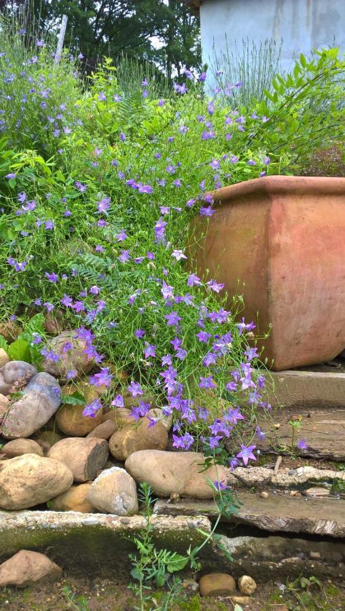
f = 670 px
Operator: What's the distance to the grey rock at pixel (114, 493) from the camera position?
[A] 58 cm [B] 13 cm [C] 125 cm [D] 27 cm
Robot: C
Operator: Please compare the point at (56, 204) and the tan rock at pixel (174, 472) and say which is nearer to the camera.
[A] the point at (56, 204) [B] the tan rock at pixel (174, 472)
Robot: B
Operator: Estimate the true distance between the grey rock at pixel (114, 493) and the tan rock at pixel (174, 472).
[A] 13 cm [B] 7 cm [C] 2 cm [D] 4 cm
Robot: A
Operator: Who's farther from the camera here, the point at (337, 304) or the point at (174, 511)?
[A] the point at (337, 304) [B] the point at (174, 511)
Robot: A
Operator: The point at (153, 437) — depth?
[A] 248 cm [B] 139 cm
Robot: B
